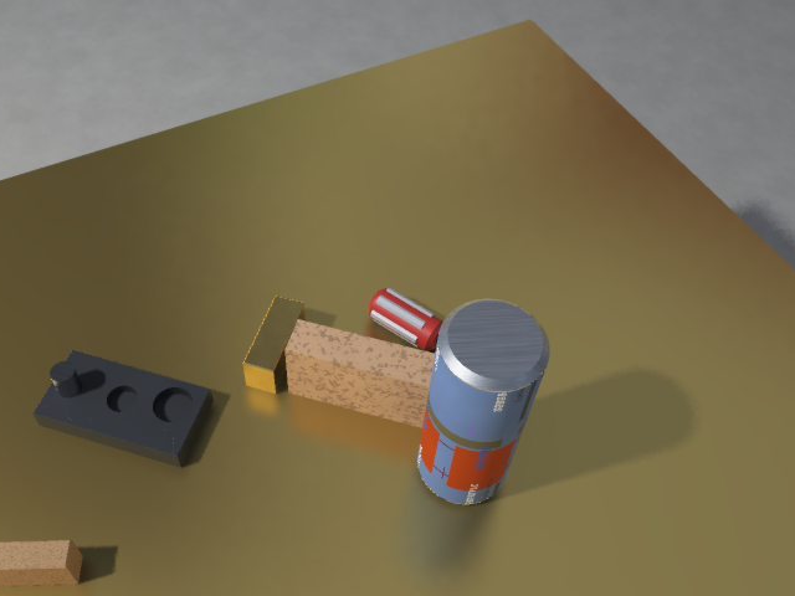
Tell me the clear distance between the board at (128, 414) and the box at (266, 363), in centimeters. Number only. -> 2.2
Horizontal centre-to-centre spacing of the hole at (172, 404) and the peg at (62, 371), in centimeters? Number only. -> 6.4
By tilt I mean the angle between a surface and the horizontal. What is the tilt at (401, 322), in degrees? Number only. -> 52
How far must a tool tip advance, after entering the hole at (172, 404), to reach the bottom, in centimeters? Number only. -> 0.8
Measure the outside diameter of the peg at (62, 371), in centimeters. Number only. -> 1.4
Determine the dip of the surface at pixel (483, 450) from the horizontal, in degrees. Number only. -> 90
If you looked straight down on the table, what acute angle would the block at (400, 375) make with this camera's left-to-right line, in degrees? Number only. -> 15
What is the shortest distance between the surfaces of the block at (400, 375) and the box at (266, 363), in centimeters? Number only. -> 0.7
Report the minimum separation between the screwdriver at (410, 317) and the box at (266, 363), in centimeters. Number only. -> 4.2
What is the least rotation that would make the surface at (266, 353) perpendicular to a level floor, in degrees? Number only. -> 90
